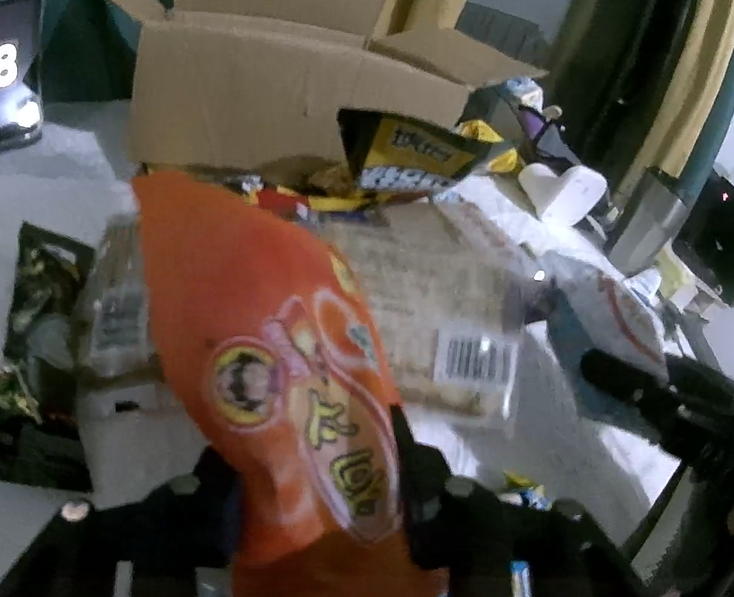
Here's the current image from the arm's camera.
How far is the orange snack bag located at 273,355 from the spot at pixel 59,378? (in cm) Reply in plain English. Going straight from the orange snack bag located at 273,355 to the spot at pixel 59,378 covers 10 cm.
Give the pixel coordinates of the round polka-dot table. I can't tell, because I don't see any round polka-dot table.
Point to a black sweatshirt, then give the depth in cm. I don't see the black sweatshirt anywhere in the frame.
